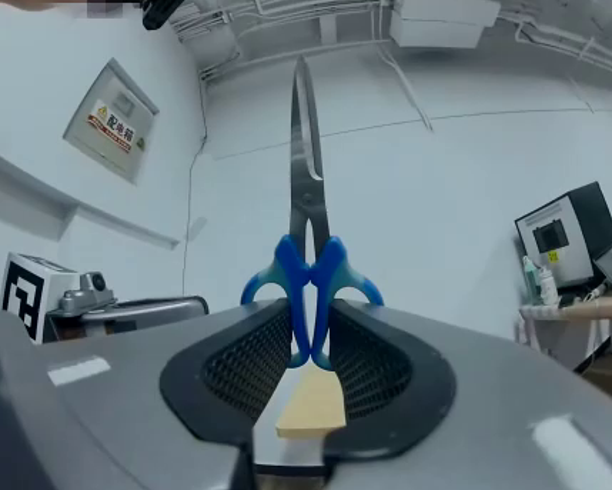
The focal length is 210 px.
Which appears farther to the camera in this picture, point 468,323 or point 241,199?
point 241,199

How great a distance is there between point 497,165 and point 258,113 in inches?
74.19

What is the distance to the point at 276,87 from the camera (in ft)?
5.09

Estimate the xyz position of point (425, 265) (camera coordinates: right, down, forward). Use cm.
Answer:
(66.7, 13.3, 113.4)

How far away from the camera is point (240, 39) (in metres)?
1.29

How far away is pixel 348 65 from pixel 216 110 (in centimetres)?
131.1

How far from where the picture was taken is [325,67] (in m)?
1.54

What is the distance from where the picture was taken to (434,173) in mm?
1215

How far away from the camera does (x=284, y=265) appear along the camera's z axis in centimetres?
11.0

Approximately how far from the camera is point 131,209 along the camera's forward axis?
92.1 centimetres

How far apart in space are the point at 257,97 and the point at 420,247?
172.9 centimetres

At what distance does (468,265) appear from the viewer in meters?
1.09

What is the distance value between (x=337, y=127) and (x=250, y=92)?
0.93 metres

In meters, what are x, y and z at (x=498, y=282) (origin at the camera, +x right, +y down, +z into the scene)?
(1.120, 0.275, 1.036)

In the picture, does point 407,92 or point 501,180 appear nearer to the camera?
point 501,180

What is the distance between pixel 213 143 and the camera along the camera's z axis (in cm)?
151.9

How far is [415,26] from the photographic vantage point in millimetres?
1044

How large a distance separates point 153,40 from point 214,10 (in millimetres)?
535

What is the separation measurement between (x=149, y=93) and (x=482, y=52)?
3243 millimetres

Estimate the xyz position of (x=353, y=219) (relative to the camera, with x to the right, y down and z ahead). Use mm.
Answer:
(279, -147, 1250)

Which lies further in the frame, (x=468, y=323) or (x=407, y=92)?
(x=407, y=92)
